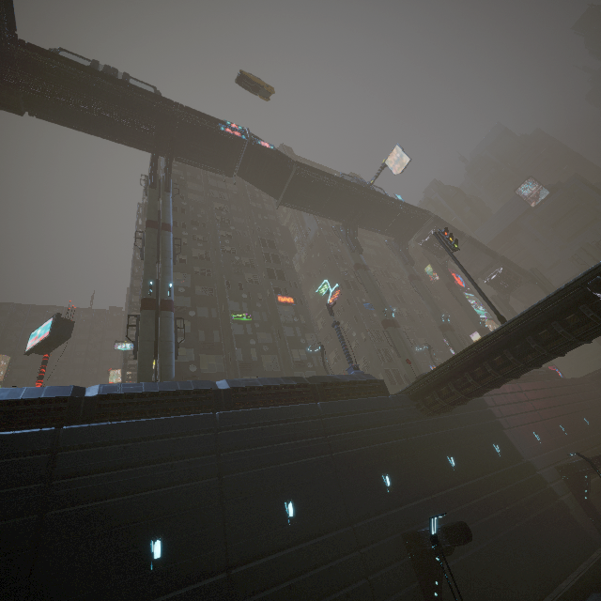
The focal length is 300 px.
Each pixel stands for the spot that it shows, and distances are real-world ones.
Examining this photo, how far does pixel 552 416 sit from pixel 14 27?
56.7m

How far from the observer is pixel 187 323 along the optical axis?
28.6 metres

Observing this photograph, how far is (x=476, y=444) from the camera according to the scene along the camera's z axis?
21938mm

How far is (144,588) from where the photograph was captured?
33.1ft

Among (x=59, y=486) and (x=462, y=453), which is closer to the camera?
(x=59, y=486)

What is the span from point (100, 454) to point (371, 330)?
112ft

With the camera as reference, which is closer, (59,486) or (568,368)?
(59,486)

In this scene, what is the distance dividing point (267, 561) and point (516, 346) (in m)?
15.7

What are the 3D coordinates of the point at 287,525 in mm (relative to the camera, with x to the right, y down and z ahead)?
(-556, 9870, 13188)

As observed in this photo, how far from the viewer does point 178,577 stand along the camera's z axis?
34.9 ft

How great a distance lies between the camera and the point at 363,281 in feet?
124

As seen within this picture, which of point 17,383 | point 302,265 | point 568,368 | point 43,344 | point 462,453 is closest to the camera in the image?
point 462,453

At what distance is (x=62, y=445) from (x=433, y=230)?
50.0m

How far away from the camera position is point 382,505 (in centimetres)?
1574

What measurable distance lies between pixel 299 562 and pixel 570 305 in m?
16.7

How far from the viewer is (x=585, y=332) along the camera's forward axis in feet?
47.0

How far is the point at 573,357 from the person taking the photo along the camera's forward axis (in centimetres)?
6925

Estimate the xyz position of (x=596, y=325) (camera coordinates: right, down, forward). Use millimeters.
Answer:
(13718, 1152, 13914)

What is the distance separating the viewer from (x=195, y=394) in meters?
15.2

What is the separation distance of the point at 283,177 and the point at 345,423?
2832 centimetres

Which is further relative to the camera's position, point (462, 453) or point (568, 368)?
point (568, 368)

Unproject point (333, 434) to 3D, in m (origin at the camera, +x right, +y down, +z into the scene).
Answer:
(1.89, 7.61, 17.08)

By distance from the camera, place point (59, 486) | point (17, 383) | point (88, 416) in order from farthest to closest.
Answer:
point (17, 383) > point (88, 416) > point (59, 486)
